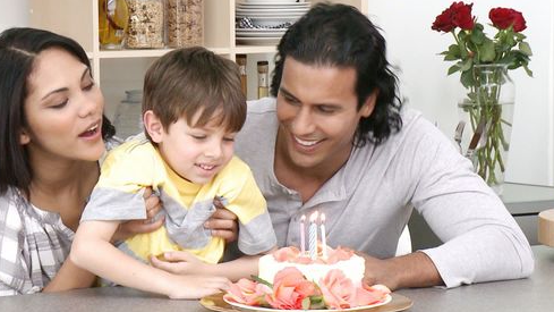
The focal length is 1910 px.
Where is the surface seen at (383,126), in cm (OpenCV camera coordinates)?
(20, -6, 357)

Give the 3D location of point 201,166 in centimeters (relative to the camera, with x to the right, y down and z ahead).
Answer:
(-12, 2, 305)

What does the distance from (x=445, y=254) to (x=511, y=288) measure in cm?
12

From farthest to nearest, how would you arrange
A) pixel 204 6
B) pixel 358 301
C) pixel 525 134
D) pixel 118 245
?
pixel 525 134, pixel 204 6, pixel 118 245, pixel 358 301

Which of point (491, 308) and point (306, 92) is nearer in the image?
point (491, 308)

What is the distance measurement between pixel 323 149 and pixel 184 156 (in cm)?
43

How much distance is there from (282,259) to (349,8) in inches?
41.7

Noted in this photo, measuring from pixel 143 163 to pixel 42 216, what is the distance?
13.6 inches

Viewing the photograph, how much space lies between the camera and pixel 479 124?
17.5 feet

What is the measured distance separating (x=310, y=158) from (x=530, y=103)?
304cm

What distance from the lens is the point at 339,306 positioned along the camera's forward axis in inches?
99.9

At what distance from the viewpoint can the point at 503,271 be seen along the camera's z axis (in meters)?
3.15

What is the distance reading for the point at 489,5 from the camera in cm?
611

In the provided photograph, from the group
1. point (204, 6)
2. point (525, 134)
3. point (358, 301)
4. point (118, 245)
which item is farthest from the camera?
point (525, 134)

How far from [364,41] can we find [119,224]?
26.5 inches

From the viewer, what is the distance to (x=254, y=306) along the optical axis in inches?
101

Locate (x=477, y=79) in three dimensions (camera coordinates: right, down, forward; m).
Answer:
(0.56, -0.21, 5.34)

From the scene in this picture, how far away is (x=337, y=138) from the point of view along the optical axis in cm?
340

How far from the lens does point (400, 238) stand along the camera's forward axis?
157 inches

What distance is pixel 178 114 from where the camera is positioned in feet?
9.93

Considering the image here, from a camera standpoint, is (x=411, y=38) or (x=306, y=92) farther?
(x=411, y=38)

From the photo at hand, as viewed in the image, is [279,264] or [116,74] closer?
[279,264]

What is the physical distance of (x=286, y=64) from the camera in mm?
3389
